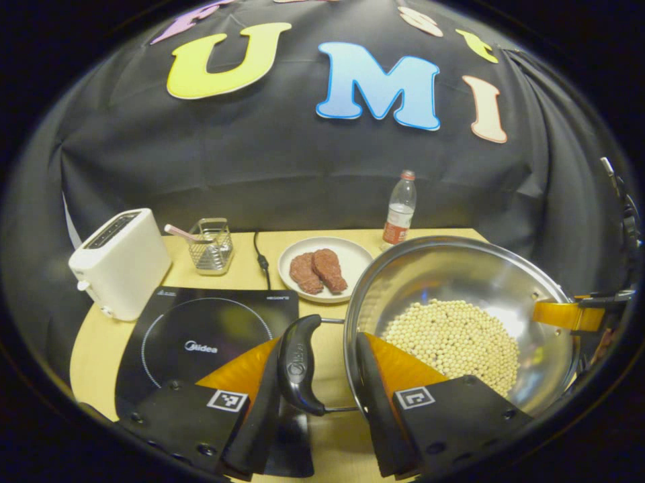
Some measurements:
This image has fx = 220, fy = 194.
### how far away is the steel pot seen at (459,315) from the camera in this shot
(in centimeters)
The depth is 20.9cm.

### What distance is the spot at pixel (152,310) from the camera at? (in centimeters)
Maybe 26.3cm.

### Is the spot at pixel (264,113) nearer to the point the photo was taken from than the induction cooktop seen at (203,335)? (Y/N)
N

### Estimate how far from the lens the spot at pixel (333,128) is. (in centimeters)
That's 46.6cm.

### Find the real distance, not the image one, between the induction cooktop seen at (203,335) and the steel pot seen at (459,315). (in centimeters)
Just about 34.4cm.

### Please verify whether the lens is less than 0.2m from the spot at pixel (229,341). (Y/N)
N

